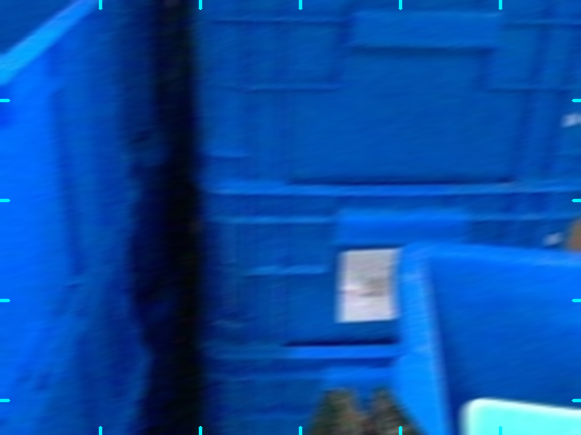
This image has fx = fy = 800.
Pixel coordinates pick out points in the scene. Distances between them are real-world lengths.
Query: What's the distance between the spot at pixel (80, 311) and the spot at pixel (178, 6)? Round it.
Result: A straight line from the spot at pixel (80, 311) to the spot at pixel (178, 6) would be 33 cm long.
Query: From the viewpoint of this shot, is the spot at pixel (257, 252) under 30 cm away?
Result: no
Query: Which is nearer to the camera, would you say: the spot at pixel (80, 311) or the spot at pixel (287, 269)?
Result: Looking at the spot at pixel (80, 311) and the spot at pixel (287, 269), the camera sits closer to the spot at pixel (80, 311).
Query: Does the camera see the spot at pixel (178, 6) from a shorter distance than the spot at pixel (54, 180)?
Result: no
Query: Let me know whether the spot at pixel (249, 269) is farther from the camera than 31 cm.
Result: yes
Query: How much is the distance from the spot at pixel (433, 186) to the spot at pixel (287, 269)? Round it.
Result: A string stretched from the spot at pixel (433, 186) to the spot at pixel (287, 269) would measure 13 cm.
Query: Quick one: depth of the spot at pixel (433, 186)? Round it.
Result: The spot at pixel (433, 186) is at a depth of 61 cm.
